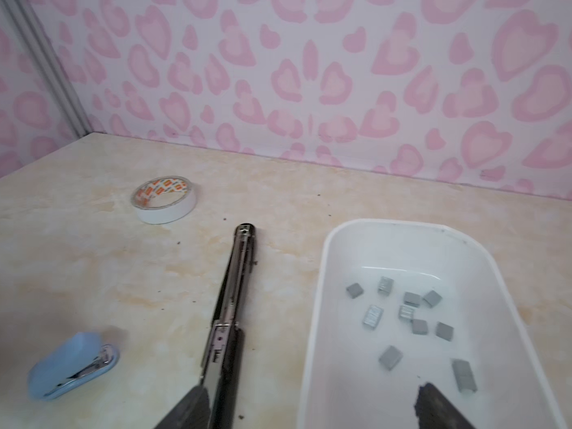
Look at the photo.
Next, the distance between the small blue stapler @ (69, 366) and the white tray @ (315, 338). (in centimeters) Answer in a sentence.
Taking depth into account, the small blue stapler @ (69, 366) and the white tray @ (315, 338) are 21.8 centimeters apart.

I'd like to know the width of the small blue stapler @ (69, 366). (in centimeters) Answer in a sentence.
Measured across, the small blue stapler @ (69, 366) comes to 3.7 centimeters.

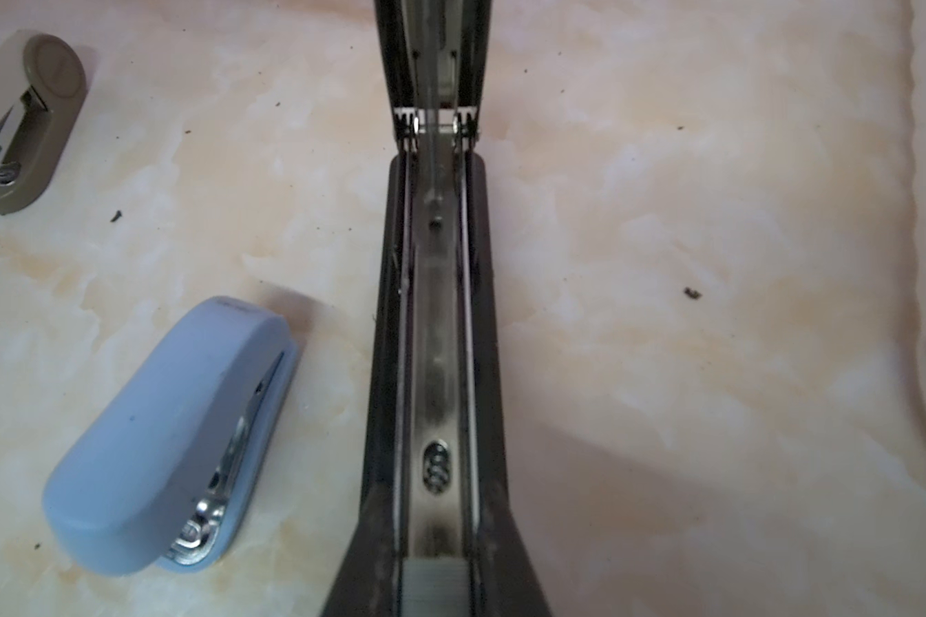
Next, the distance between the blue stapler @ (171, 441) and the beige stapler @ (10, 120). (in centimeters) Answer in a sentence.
Taking depth into account, the blue stapler @ (171, 441) and the beige stapler @ (10, 120) are 14.9 centimeters apart.

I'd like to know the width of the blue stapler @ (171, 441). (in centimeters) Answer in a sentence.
Measured across, the blue stapler @ (171, 441) comes to 4.2 centimeters.

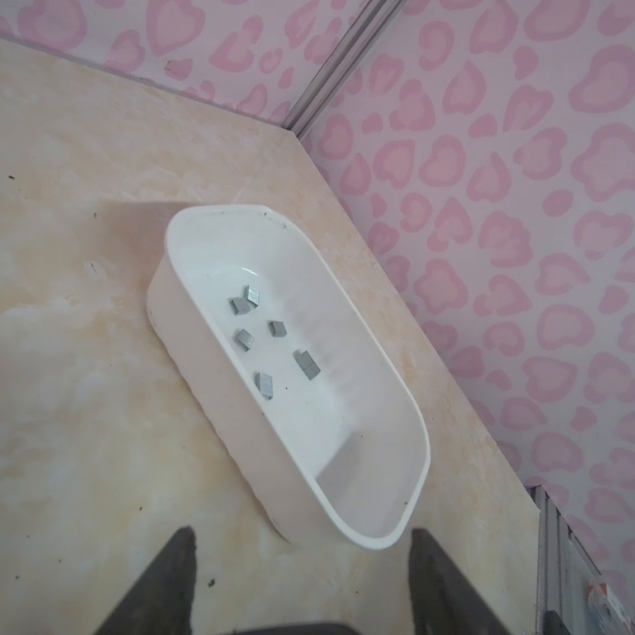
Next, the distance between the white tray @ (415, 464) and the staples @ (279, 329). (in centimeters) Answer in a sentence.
Taking depth into account, the white tray @ (415, 464) and the staples @ (279, 329) are 16.1 centimeters apart.

